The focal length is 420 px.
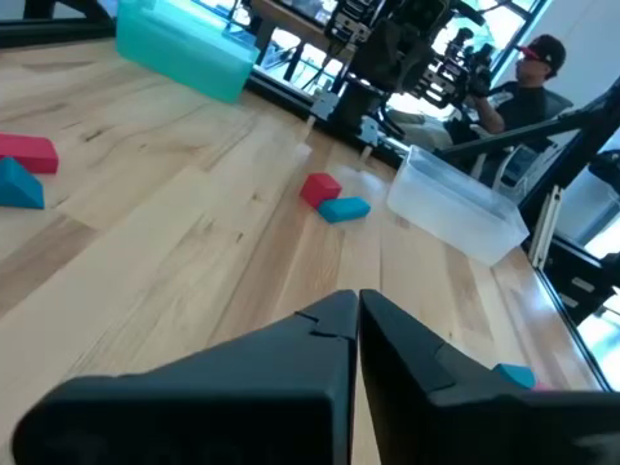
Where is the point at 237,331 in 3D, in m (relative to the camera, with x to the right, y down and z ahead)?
(-0.049, 0.066, 0.281)

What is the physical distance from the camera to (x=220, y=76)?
57.7 centimetres

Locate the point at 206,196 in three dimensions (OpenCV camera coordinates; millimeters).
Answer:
(-97, -33, 391)

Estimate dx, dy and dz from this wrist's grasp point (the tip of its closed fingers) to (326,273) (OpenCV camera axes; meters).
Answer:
(0.003, 0.017, 0.271)

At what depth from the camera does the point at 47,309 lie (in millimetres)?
232

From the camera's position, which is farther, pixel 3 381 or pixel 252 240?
pixel 252 240

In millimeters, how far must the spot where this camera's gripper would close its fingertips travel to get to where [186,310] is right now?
193

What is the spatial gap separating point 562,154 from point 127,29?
69.2 centimetres

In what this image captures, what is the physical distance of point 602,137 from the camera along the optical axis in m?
0.669

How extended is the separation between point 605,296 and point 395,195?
52.1 centimetres

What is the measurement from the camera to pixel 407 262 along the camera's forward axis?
1.536 ft

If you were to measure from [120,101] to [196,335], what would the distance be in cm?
32.1

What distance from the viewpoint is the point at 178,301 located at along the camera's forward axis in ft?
0.912

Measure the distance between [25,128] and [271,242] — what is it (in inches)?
8.88

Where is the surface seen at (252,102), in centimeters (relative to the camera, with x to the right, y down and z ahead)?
(-9.1, -20.5, 66.5)

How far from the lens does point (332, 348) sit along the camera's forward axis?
70 mm

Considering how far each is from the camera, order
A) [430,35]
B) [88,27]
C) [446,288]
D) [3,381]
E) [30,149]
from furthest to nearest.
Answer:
[88,27] > [430,35] > [446,288] > [30,149] > [3,381]

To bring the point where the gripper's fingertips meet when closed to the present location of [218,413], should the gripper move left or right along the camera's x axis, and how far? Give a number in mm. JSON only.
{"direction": "left", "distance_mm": 20}

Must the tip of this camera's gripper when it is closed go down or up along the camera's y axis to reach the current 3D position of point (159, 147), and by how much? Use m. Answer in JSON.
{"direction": "up", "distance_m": 0.105}

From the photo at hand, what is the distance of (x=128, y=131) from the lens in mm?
422

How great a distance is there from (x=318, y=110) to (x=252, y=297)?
0.473m

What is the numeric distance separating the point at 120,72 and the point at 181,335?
404mm

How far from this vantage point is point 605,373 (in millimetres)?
471

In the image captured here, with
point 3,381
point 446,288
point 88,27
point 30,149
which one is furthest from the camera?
point 88,27

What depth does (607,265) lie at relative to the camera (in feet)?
2.520

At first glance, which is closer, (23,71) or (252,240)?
(252,240)

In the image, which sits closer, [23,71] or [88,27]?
[23,71]
